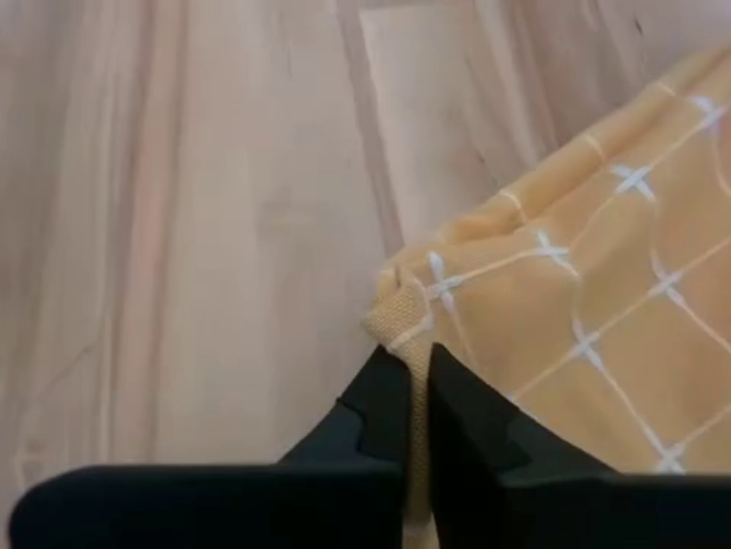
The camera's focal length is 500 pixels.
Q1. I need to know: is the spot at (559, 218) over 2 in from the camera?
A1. yes

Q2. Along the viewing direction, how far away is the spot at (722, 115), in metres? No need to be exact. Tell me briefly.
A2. The range from the camera to the spot at (722, 115) is 0.15 m.

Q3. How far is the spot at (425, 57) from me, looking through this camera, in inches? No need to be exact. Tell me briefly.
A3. The camera sees the spot at (425, 57) at a depth of 7 in.

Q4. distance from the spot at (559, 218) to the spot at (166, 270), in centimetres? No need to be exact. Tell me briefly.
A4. Measured in 3D, the distance from the spot at (559, 218) to the spot at (166, 270) is 11 cm.

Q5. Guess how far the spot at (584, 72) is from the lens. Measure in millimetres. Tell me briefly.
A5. The distance between the lens and the spot at (584, 72) is 167 mm.

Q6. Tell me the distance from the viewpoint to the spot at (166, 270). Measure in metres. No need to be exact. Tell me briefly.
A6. The spot at (166, 270) is at a depth of 0.15 m.

